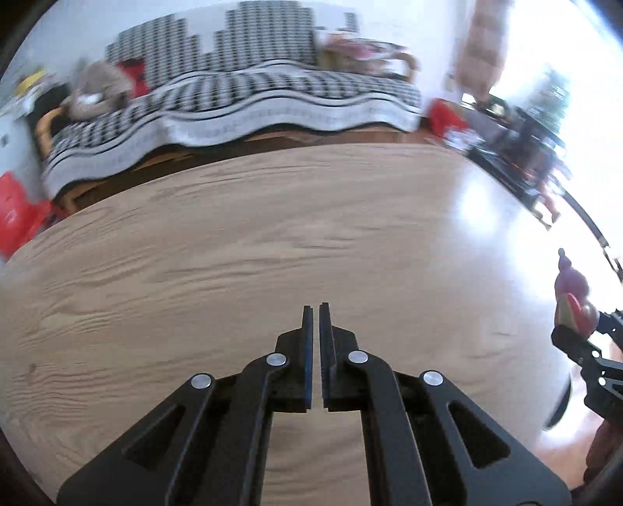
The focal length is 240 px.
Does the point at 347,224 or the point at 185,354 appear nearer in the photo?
the point at 185,354

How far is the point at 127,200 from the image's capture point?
10.97 inches

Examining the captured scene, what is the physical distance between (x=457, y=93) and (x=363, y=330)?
2.570 metres

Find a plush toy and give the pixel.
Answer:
(94, 93)

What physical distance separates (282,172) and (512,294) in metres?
0.354

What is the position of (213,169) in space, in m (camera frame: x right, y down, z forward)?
(-0.151, -0.128, 0.330)

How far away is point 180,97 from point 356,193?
2.397ft

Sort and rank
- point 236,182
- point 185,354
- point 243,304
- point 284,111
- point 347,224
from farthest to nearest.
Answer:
point 284,111 > point 236,182 > point 347,224 > point 243,304 > point 185,354

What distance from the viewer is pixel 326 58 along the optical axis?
0.957 metres

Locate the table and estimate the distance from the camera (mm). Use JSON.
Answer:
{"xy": [194, 252], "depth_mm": 228}

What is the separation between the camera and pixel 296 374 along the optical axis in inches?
2.83

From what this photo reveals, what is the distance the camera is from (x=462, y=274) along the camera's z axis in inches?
9.12

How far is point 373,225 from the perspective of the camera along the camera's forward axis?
0.886ft

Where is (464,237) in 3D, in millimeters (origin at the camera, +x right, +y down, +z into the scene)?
(203, -20, 272)

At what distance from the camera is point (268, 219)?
26.5 cm

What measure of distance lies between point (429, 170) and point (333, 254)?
11.05 inches

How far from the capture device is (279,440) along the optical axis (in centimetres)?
12.8

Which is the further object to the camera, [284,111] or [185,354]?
[284,111]

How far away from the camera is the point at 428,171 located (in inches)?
14.70
